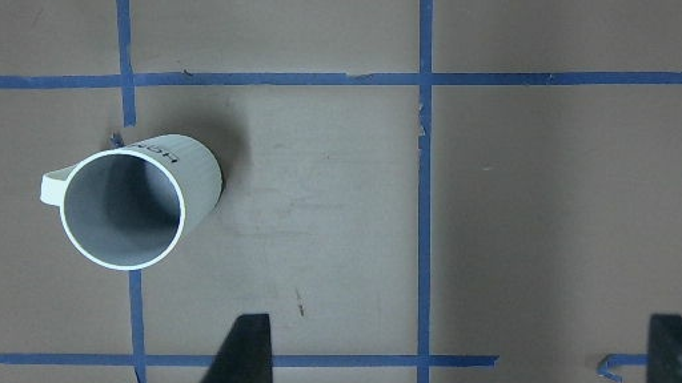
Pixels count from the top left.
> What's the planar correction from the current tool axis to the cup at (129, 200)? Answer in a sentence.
The gripper should go 9.4 inches to the left and 2.1 inches down.
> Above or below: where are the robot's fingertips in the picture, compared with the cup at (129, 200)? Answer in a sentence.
In the picture, the robot's fingertips are below the cup at (129, 200).
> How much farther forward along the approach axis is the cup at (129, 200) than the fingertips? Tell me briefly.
Estimated 13.1 inches.
